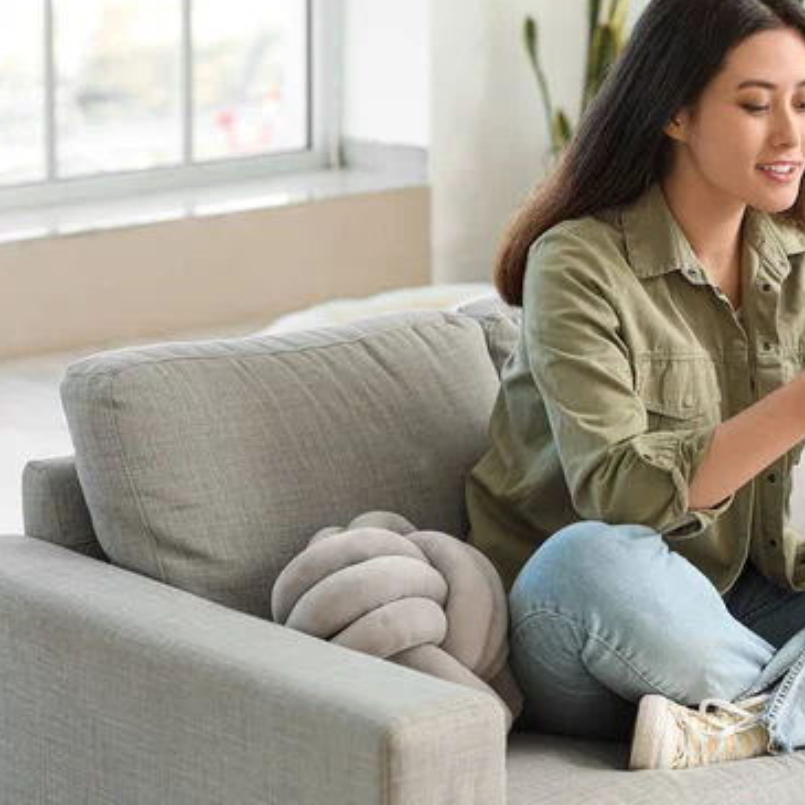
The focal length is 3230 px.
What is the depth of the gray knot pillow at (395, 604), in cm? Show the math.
Endpoints: (271, 591), (520, 697)
Real size ≈ 25.8 cm
Apparent size = sqrt((520 - 271)^2 + (697 - 591)^2) = 271 px
Depth = focal length * real size / apparent size = 3230 * 25.8 / 271 = 307.5 cm
